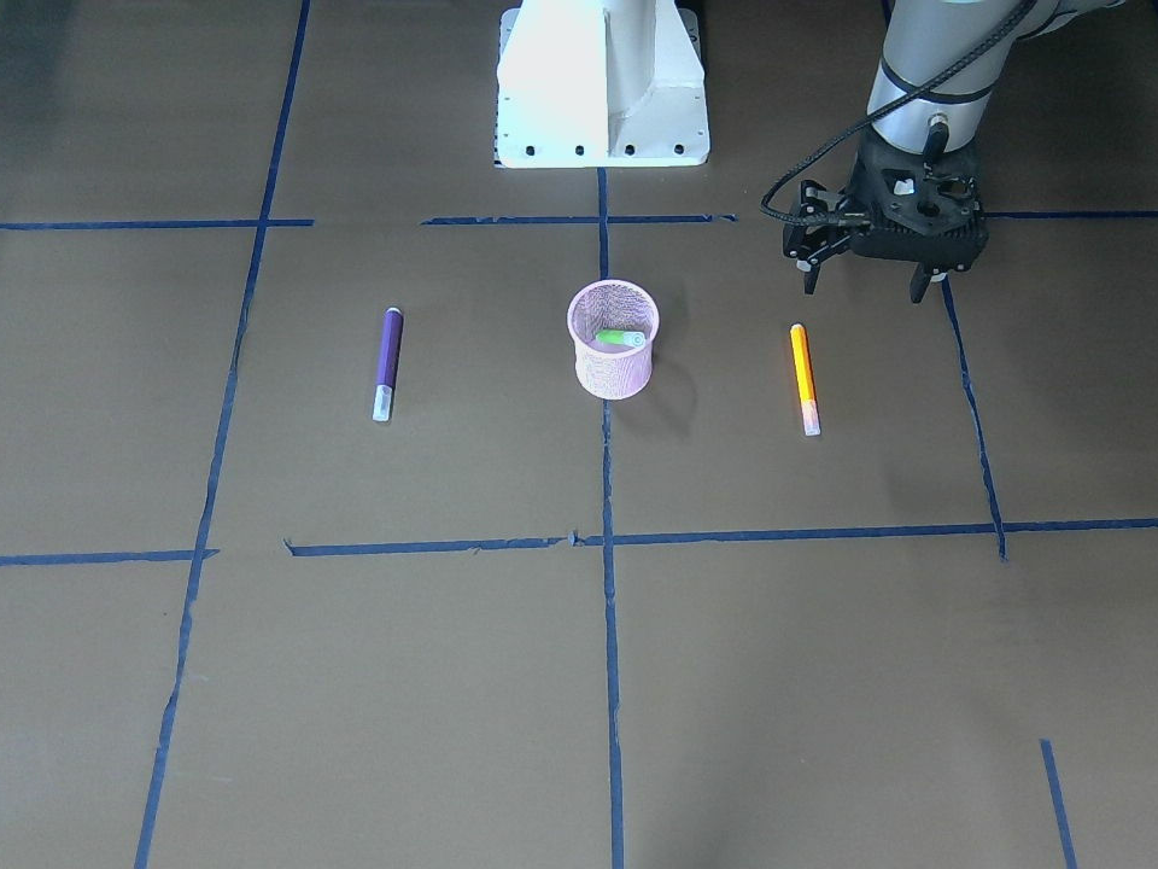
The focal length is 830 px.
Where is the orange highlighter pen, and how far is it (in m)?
(805, 372), 0.916 m
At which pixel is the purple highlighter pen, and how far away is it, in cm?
(392, 325), 91.8 cm
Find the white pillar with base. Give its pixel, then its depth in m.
(582, 83), 1.009 m
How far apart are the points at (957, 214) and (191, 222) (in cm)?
86.2
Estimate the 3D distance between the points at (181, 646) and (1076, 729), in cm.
84.0
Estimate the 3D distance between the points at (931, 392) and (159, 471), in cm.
81.5
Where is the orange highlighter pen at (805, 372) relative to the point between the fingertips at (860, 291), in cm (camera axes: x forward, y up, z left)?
19.4, -5.4, 1.5
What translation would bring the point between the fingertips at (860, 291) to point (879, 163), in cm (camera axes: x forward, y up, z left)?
-16.4, 5.6, 2.5
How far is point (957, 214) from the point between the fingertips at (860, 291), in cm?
18.8
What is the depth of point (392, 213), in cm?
99.0
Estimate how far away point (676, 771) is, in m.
0.75
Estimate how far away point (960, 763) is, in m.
0.76
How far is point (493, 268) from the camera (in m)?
0.96
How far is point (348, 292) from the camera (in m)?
0.94
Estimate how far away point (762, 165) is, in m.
1.04
